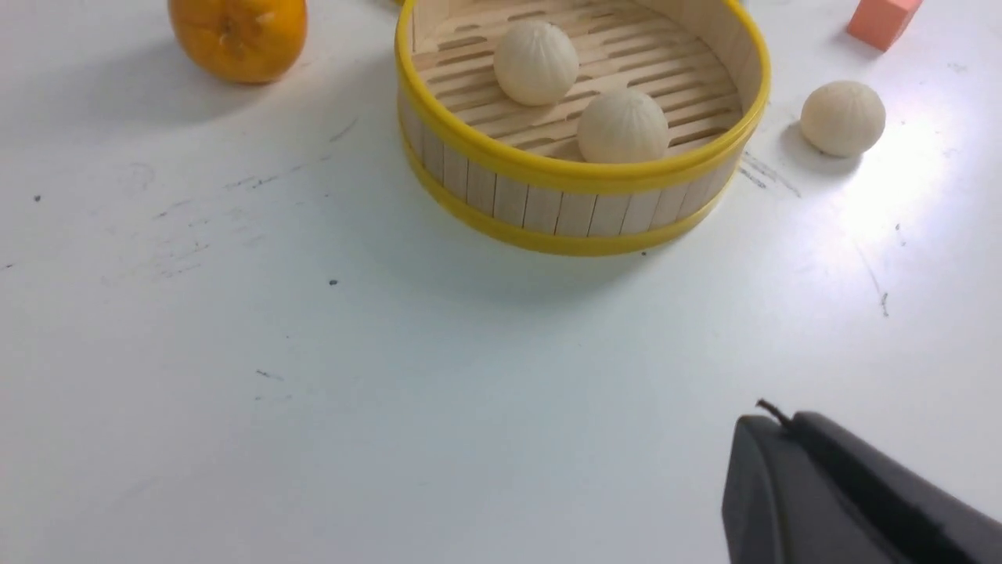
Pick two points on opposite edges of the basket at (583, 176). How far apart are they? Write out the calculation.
Real size: about 20.4 cm
Opposite edges: (400, 128), (755, 128)
Size in the image = 755 - 400 = 355 px
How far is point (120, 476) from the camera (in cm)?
31.8
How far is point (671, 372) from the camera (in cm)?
37.3
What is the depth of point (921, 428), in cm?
36.5
